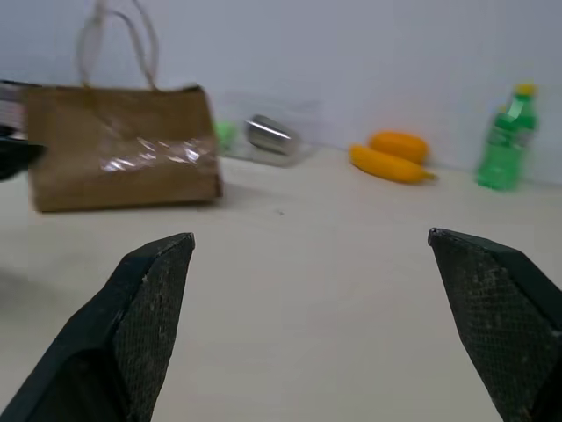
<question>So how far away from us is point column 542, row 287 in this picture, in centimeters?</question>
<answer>approx. 7 centimeters</answer>
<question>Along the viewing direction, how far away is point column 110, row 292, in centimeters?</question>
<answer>approx. 7 centimeters</answer>
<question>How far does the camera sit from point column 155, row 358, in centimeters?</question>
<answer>approx. 7 centimeters</answer>
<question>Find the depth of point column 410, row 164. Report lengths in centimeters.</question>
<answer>approx. 55 centimeters</answer>
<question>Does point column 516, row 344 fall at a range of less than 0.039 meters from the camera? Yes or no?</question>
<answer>no</answer>
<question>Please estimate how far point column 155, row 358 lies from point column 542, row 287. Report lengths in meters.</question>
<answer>approx. 0.08 meters</answer>
